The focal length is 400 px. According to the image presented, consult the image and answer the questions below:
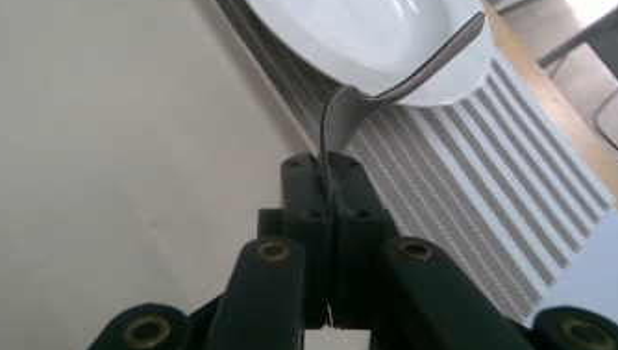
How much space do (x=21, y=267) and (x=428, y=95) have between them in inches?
9.00

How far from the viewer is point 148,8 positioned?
21.7 cm

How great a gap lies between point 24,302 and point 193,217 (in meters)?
0.071

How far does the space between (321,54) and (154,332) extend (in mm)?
196

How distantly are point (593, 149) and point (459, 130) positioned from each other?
17.5 cm

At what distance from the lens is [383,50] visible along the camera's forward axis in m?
0.285

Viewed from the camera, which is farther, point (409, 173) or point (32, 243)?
point (409, 173)

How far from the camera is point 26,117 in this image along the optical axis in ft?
0.549

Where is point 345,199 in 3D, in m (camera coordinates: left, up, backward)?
(-0.008, -0.005, -0.088)

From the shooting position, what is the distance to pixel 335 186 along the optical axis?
9.4cm

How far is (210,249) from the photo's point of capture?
0.181 meters

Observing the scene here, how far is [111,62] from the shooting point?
195 mm

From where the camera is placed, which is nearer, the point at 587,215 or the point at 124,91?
the point at 124,91

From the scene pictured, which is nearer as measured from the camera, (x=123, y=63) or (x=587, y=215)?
(x=123, y=63)

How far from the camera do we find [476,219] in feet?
0.891

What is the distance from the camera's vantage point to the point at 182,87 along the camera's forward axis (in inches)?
8.14

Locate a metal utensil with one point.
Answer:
[409,82]

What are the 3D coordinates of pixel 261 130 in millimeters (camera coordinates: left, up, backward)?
(26, 24, -218)
